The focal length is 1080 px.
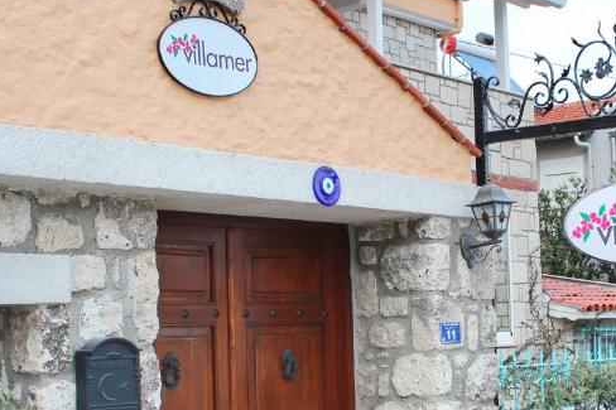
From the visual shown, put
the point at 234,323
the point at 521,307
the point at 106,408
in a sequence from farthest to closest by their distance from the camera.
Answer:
1. the point at 521,307
2. the point at 234,323
3. the point at 106,408

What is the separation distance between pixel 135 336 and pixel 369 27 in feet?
23.3

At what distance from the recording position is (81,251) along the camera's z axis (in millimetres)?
4829

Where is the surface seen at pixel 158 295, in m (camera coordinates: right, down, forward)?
(-0.71, 0.44, 5.25)

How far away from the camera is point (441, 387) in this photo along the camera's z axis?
5.98 meters

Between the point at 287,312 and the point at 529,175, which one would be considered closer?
the point at 287,312

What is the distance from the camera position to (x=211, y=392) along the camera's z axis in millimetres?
5784

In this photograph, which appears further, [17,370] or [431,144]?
[431,144]

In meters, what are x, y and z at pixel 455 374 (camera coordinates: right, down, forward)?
(0.83, 0.96, 6.08)

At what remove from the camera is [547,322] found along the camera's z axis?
14269 millimetres

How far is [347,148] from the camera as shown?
5.77 meters

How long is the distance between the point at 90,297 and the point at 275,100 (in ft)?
4.48

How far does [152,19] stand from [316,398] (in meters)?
2.47

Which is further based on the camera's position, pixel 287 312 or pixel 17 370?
pixel 287 312

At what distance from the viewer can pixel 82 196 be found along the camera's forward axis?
15.9 feet

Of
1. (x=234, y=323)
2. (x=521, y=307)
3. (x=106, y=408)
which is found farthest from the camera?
(x=521, y=307)

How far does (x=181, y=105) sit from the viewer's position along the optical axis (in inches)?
198

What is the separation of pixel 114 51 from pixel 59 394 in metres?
1.48

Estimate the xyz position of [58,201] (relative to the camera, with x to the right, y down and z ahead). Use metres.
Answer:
(-1.06, -0.01, 4.78)

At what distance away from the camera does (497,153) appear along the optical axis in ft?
44.9

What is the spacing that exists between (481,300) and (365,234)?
794mm

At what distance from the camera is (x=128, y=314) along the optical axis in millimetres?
4941

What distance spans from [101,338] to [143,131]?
92 cm
